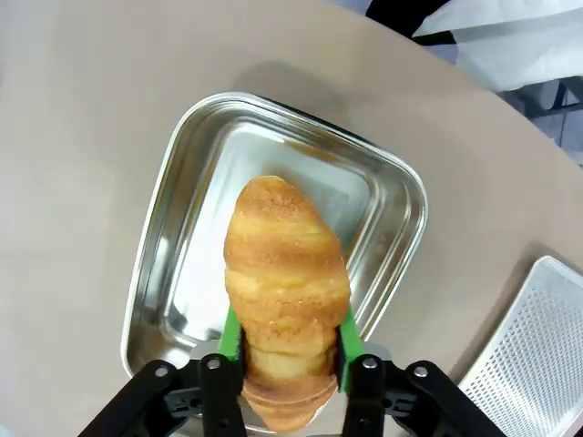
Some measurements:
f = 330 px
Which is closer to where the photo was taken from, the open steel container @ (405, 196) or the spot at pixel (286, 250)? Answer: The spot at pixel (286, 250)
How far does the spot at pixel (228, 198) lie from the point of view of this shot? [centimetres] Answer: 19.6 cm
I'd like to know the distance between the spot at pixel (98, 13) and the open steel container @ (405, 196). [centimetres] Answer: 22.9 cm
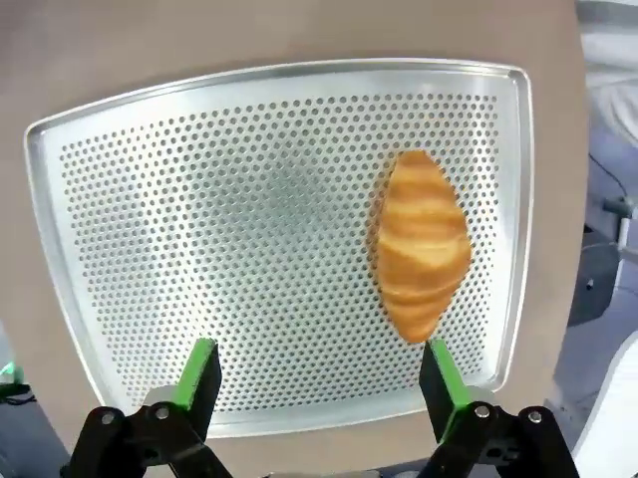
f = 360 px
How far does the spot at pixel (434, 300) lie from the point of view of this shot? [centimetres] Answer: 24.3 cm
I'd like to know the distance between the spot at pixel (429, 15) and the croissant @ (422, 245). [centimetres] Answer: 17.4 cm
